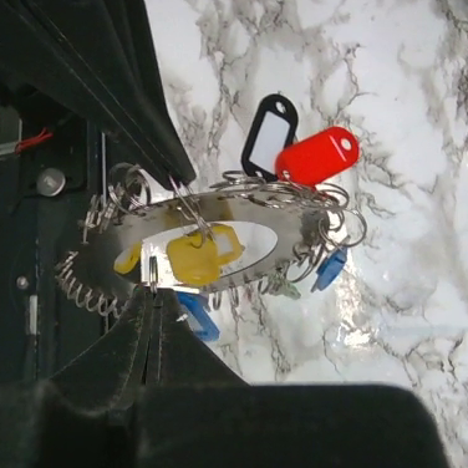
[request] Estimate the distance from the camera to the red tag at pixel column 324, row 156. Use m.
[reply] It's roughly 0.231m from the lens.
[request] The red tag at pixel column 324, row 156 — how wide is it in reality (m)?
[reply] It's about 0.021m across.
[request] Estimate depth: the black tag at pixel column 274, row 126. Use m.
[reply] Roughly 0.228m.
